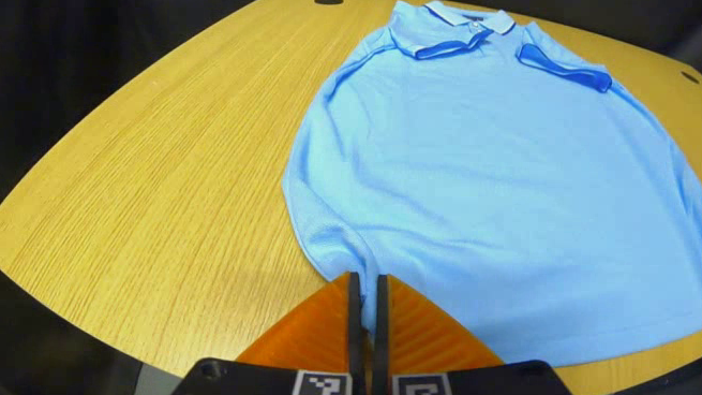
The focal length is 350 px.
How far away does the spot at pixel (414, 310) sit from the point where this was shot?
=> Somewhere near 0.121 m.
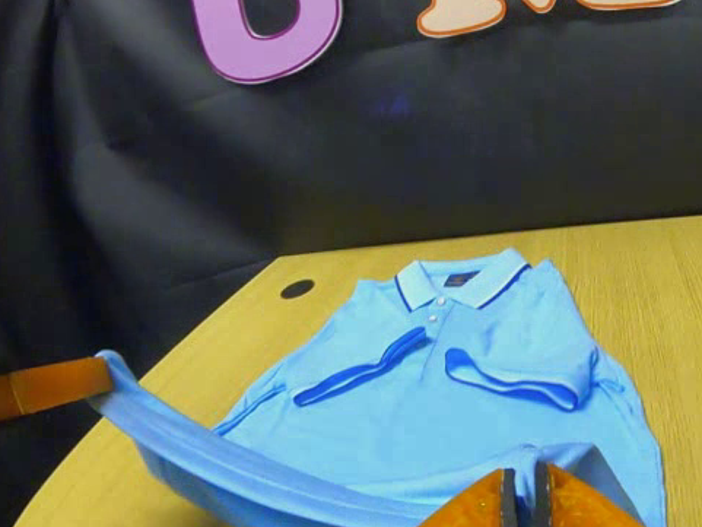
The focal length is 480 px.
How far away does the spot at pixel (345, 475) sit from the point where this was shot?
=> Somewhere near 0.318 m.
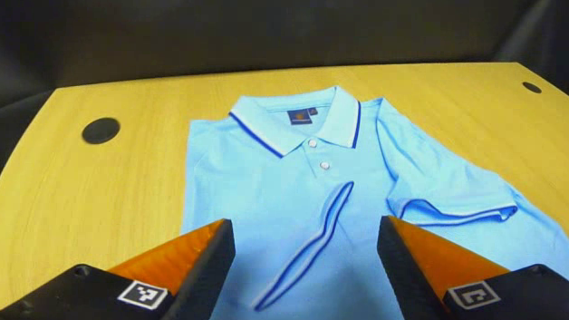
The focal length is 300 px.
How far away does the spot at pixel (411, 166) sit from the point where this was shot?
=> Somewhere near 0.277 m.
